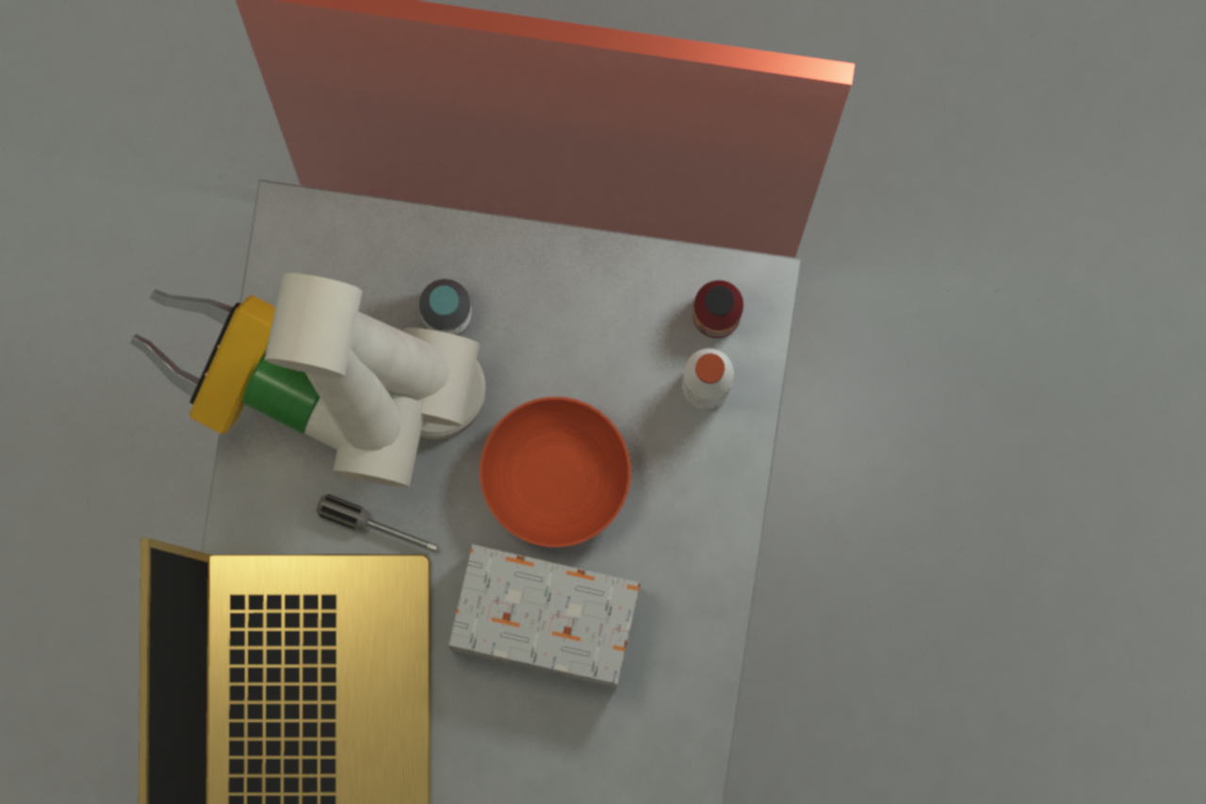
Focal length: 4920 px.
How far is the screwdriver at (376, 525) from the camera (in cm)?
511.2
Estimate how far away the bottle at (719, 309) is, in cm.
511.7
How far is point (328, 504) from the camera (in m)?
5.129
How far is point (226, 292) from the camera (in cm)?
610.6
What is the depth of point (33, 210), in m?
6.116
